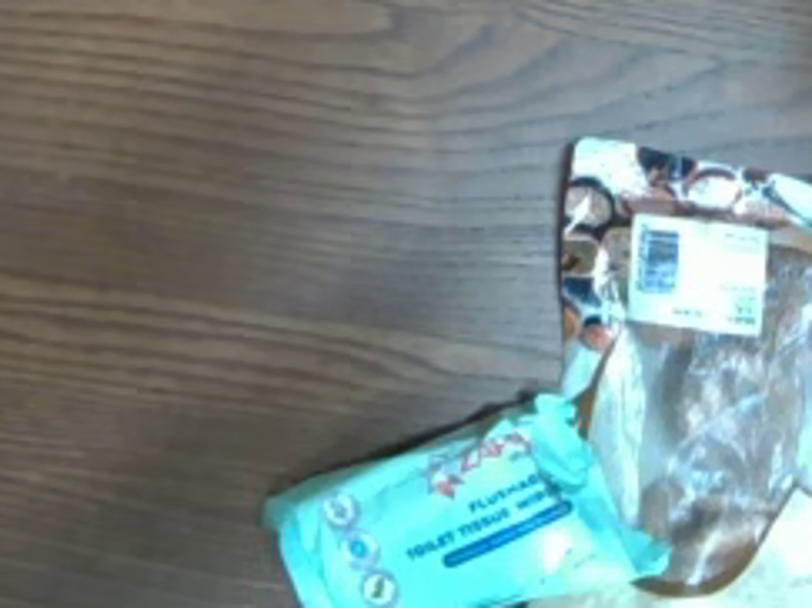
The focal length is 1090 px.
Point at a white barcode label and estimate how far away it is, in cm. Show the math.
Pixel: (700, 262)
Endpoints: (631, 268), (764, 283)
Size in pixels = √((764 − 631)² + (283 − 268)²) = 134 px
Actual size ≈ 4.9 cm
Distance from the camera = focal length × actual size / size in pixels = 1090 × 4.9 / 134 = 39.9 cm
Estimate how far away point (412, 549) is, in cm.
37.6
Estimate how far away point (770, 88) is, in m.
0.431
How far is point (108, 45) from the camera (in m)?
0.414
